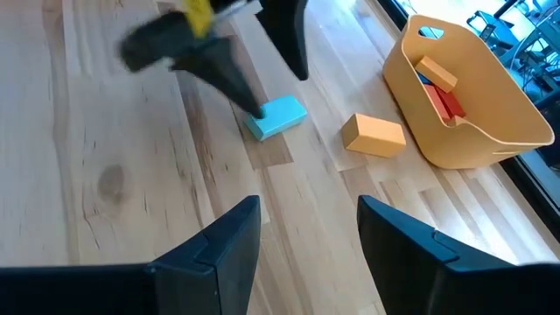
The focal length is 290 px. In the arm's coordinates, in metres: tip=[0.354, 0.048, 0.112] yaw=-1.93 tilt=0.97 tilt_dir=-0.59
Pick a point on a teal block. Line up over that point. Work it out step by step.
Teal block: pixel (284, 110)
Where the gripper would land: (245, 272)
Offset right in the image ≈ 0.024 m
Offset up in the image ≈ 0.151 m
Image right, in the arm's axes = (cos(yaw), sin(yaw)) = (cos(-1.93), sin(-1.93)) = (-0.352, -0.936)
Image up, in the arm's axes = (-sin(yaw), cos(yaw)) = (0.936, -0.352)
Move = offset right · image right + offset up · image up = 0.024 · (-0.352, -0.936) + 0.151 · (0.936, -0.352) = (0.133, -0.076) m
Goal = tip + move = (0.354, 0.048) + (0.133, -0.076) = (0.487, -0.028) m
Length of the move = √(0.133² + (-0.076)²) = 0.153 m
Lined up already (within 0.02 m)? 0.153 ≥ 0.02, so no
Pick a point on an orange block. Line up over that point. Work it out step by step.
Orange block: pixel (372, 135)
Where the gripper would land: (245, 272)
Offset right in the image ≈ 0.116 m
Offset up in the image ≈ 0.137 m
Image right, in the arm's axes = (cos(yaw), sin(yaw)) = (cos(-1.93), sin(-1.93)) = (-0.352, -0.936)
Image up, in the arm's axes = (-sin(yaw), cos(yaw)) = (0.936, -0.352)
Move = offset right · image right + offset up · image up = 0.116 · (-0.352, -0.936) + 0.137 · (0.936, -0.352) = (0.087, -0.157) m
Goal = tip + move = (0.354, 0.048) + (0.087, -0.157) = (0.441, -0.109) m
Length of the move = √(0.087² + (-0.157)²) = 0.179 m
Lined up already (within 0.02 m)? 0.179 ≥ 0.02, so no
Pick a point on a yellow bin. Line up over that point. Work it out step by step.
Yellow bin: pixel (502, 129)
Where the gripper would land: (245, 272)
Offset right in the image ≈ 0.319 m
Offset up in the image ≈ 0.190 m
Image right, in the arm's axes = (cos(yaw), sin(yaw)) = (cos(-1.93), sin(-1.93)) = (-0.352, -0.936)
Image up, in the arm's axes = (-sin(yaw), cos(yaw)) = (0.936, -0.352)
Move = offset right · image right + offset up · image up = 0.319 · (-0.352, -0.936) + 0.190 · (0.936, -0.352) = (0.066, -0.365) m
Goal = tip + move = (0.354, 0.048) + (0.066, -0.365) = (0.420, -0.317) m
Length of the move = √(0.066² + (-0.365)²) = 0.371 m
Lined up already (within 0.02 m)? 0.371 ≥ 0.02, so no
